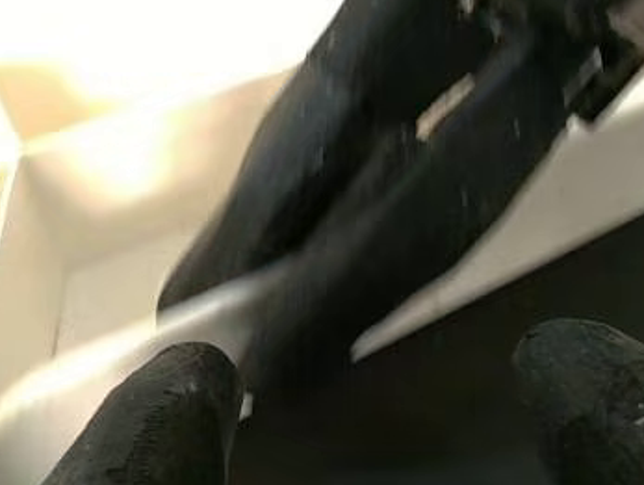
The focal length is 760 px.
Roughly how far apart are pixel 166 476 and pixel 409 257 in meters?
0.054

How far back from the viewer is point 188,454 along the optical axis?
0.074 metres

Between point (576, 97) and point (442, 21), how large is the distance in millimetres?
23

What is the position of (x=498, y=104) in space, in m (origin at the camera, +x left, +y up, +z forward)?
(-0.025, 0.019, 0.108)

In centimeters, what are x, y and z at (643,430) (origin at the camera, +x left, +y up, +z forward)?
(-2.9, -1.7, 6.8)

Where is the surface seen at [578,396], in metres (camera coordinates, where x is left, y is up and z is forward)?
(-0.027, -0.016, 0.079)

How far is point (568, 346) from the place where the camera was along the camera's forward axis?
0.286 feet

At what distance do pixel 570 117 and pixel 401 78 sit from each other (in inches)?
1.05

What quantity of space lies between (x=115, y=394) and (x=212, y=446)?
12mm

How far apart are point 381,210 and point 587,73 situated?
3.5cm

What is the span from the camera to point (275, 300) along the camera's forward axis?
0.390 ft

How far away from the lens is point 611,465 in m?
0.070

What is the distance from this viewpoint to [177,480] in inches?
2.76

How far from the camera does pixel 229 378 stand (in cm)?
9.3

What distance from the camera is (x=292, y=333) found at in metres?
0.115

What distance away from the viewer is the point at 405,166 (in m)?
0.115

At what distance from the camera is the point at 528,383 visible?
3.66 inches

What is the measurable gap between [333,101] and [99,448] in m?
0.070
